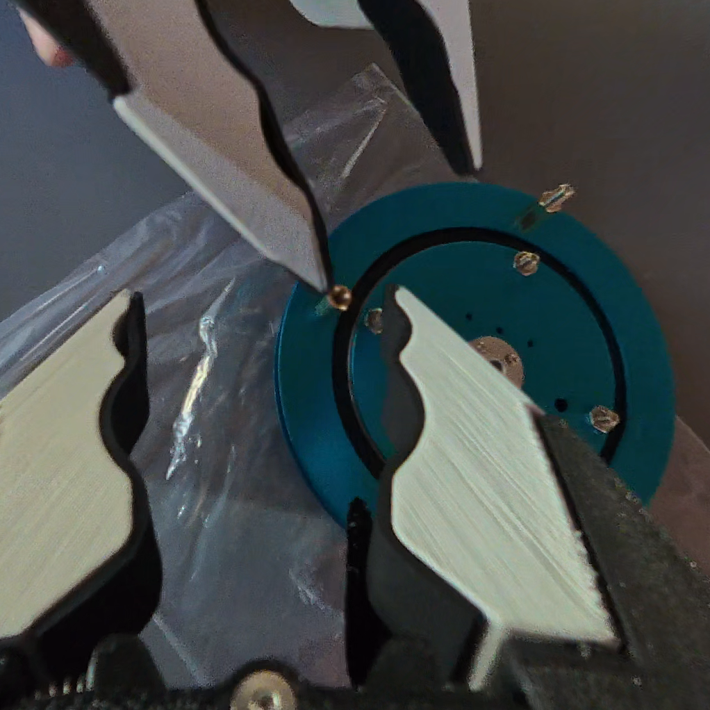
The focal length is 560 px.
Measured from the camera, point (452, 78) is 13 centimeters away.
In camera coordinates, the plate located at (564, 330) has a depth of 18 centimeters.
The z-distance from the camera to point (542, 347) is 18 centimeters.
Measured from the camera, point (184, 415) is 17 centimeters away.
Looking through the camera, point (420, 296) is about 17 centimeters away.
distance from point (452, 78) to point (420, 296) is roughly 6 centimeters
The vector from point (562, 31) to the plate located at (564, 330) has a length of 13 centimeters.
